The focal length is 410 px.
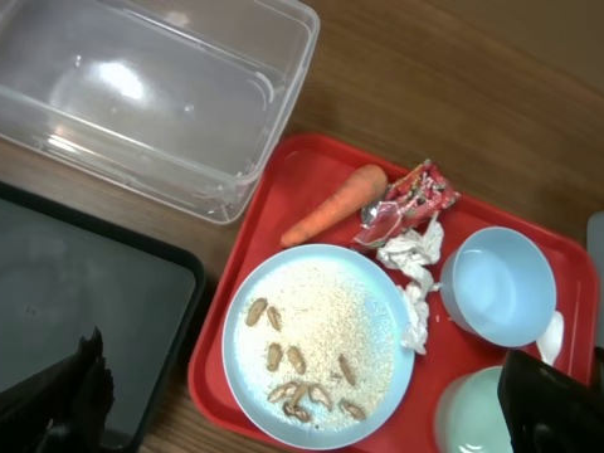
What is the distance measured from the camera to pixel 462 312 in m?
0.388

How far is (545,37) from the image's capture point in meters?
0.522

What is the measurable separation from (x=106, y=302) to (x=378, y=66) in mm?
401

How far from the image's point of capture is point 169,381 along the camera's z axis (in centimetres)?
36.4

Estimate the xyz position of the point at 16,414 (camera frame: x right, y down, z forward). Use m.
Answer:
(-0.047, 0.031, 0.067)

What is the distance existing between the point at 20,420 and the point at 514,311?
0.466 metres

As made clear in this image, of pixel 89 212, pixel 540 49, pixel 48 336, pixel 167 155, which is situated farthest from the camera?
pixel 540 49

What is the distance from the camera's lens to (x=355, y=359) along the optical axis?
1.292 feet

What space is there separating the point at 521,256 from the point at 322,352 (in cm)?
23.8

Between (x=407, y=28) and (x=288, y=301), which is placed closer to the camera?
(x=288, y=301)

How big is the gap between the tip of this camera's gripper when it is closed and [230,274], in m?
0.300

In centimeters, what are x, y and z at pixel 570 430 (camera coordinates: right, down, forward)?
(4.7, 3.6, 7.0)

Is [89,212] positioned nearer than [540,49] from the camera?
Yes

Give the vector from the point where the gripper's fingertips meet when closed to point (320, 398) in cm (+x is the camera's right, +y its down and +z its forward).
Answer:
(1.7, 12.5, 28.1)

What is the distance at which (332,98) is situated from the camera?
47.4 cm

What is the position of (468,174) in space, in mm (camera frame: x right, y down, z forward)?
(200, -63, 487)

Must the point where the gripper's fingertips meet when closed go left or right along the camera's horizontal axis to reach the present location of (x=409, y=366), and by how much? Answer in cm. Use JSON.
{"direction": "right", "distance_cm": 10.4}

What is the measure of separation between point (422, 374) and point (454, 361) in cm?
4.0

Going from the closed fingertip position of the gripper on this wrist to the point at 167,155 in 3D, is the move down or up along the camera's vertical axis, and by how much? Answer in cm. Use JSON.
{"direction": "up", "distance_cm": 8.8}

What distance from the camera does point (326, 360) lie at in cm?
38.8

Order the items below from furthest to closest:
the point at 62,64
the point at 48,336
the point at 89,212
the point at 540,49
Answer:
the point at 540,49 > the point at 62,64 > the point at 89,212 > the point at 48,336

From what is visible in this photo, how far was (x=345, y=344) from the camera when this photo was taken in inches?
15.57

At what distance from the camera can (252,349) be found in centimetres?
37.7

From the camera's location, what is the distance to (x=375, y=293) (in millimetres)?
410

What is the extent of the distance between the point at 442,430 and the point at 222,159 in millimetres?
341

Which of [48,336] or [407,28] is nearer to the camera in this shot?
[48,336]

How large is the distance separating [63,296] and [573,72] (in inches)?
26.59
